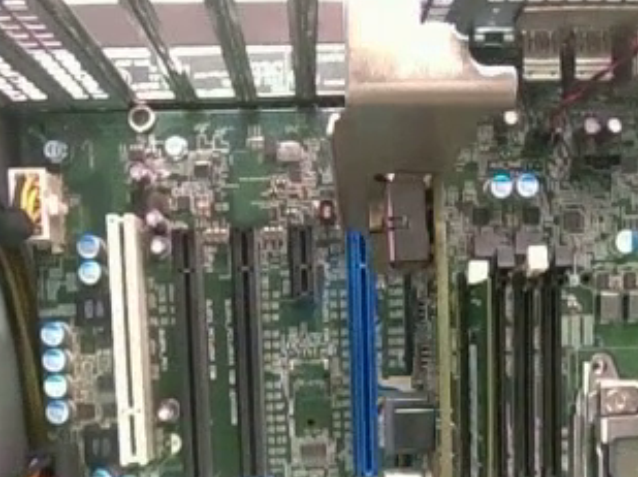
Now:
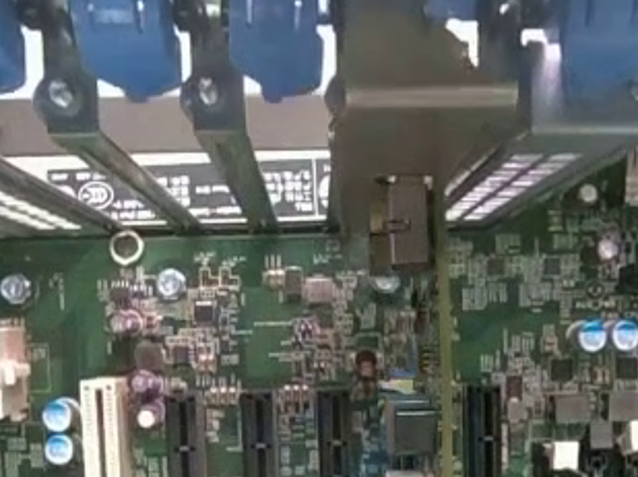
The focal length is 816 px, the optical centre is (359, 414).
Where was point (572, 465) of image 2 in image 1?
[483, 279]
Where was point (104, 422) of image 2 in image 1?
[125, 249]
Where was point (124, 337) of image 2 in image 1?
[140, 188]
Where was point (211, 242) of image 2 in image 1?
[207, 115]
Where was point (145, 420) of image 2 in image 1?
[156, 247]
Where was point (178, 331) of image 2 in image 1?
[181, 184]
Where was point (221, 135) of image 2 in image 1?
out of view
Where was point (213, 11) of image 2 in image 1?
out of view
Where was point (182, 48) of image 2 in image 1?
out of view
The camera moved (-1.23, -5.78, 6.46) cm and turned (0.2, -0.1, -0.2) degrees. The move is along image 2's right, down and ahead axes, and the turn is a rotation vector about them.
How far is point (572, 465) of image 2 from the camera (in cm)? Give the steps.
Match in image 1: (483, 279)
Lens distortion: small
With the camera's turn undone = (483, 279) rotated by (-0.2, 0.1, 0.2) degrees = (485, 282)
Parallax in y = 282 - 465 = -183 px
Pixels from centre = 282 - 414 = -132 px
Depth = (focal length * move down - pixels from centre * move ahead) / parallax = (816 * (-5.78) - (-132) * 6.46) / (-183) = (-4716.48 - (-852.72)) / (-183) = -3863.76 / (-183) = 21.1 cm
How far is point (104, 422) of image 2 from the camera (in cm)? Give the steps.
Match in image 1: (125, 249)
Lens distortion: small
With the camera's turn undone = (125, 249) rotated by (-0.2, 0.1, 0.2) degrees = (127, 251)
Parallax in y = 251 - 422 = -171 px
Pixels from centre = 251 - 414 = -163 px
Depth = (focal length * move down - pixels from centre * move ahead) / parallax = (816 * (-5.78) - (-163) * 6.46) / (-171) = (-4716.48 - (-1052.98)) / (-171) = -3663.5 / (-171) = 21.4 cm
